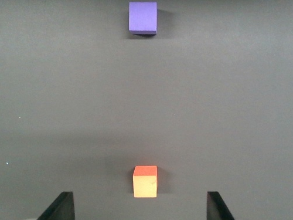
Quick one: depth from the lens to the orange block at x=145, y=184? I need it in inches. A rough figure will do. 23 in
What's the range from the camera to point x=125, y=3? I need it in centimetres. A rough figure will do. 56 cm
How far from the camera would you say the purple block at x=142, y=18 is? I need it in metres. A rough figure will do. 0.51 m
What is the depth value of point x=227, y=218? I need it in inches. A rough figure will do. 4 in
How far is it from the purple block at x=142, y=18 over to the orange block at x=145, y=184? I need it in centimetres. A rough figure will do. 40 cm
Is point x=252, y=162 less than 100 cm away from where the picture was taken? yes
